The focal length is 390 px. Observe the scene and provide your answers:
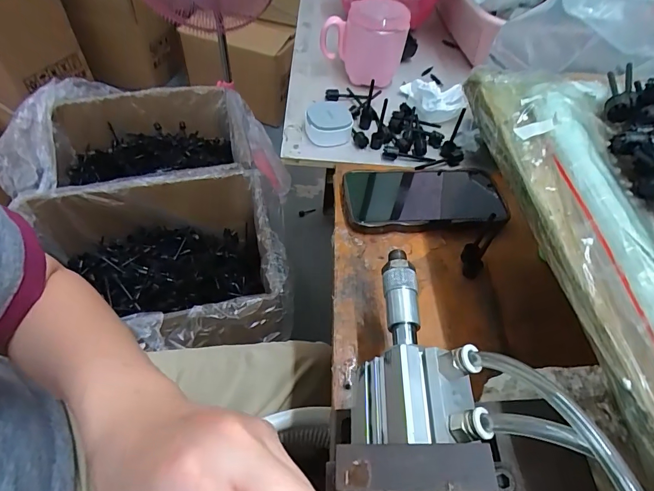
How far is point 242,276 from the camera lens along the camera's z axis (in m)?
0.857

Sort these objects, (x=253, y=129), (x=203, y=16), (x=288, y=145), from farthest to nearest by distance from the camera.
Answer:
(x=253, y=129) > (x=203, y=16) > (x=288, y=145)

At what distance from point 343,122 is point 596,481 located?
15.40 inches

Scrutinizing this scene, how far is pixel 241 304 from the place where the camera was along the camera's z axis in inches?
24.36

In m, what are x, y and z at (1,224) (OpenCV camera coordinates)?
(-0.214, -0.014, 0.256)

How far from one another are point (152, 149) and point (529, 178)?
0.944m

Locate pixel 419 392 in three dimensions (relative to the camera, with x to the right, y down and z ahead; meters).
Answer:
(0.048, 0.076, 0.201)

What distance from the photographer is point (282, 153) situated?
45.3 centimetres

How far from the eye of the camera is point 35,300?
0.271 m

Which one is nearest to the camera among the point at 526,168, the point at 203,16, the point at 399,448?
the point at 399,448

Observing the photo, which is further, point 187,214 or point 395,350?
point 187,214

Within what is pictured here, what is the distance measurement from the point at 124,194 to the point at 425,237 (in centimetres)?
62.2

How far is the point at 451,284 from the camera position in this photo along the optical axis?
14.19 inches

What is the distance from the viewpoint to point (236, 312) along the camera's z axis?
2.003ft

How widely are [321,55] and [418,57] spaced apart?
0.146m

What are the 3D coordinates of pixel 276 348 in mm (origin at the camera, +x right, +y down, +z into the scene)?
(-67, 136, 513)

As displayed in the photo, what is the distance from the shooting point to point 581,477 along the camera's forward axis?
228 millimetres

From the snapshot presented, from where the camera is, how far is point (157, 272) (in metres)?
0.768

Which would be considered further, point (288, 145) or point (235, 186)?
point (235, 186)

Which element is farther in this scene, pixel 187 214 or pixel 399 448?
pixel 187 214

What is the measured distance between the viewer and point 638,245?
7.69 inches

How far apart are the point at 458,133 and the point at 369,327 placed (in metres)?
0.280

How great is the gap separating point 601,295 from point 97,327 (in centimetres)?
30.2
